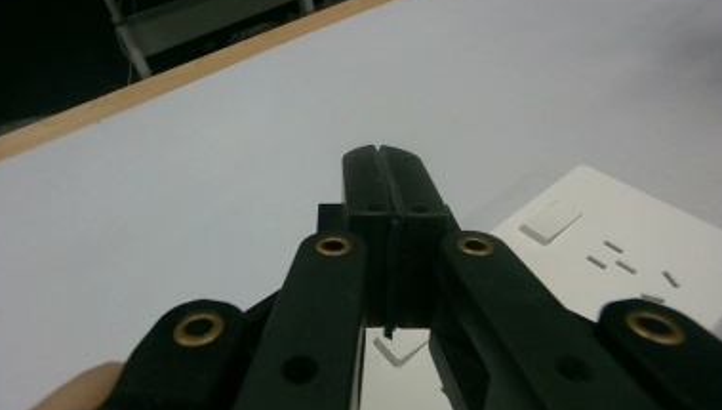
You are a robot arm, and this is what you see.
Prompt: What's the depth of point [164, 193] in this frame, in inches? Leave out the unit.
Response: 11.4

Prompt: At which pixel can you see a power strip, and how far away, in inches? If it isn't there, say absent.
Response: [631, 248], 7.3 in

